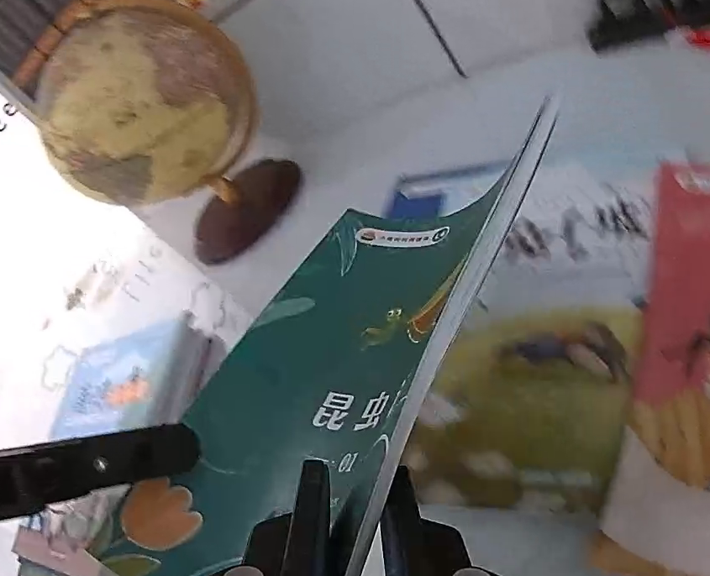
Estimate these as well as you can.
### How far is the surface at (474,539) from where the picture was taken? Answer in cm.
20.3 centimetres or so.

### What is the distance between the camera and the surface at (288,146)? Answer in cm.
Maybe 57.7 centimetres.

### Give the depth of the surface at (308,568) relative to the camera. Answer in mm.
Close to 80 millimetres.

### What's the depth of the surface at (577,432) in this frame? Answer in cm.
Around 20.3 centimetres.

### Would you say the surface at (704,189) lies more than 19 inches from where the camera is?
nope

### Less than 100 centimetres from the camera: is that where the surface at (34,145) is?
nope

